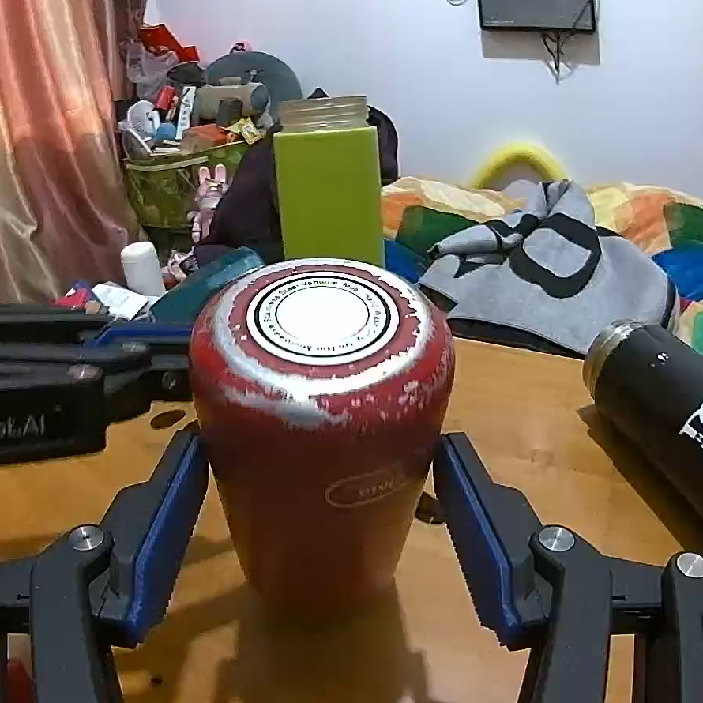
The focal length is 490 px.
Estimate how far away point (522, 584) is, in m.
0.067
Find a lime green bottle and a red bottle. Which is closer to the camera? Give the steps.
Lime green bottle: at (324, 146), depth ~ 25.6 cm
Red bottle: at (319, 363), depth ~ 9.6 cm
Compare the depths: 9.6 < 25.6
Closer: red bottle
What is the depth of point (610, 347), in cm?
23.3
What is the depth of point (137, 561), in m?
0.072
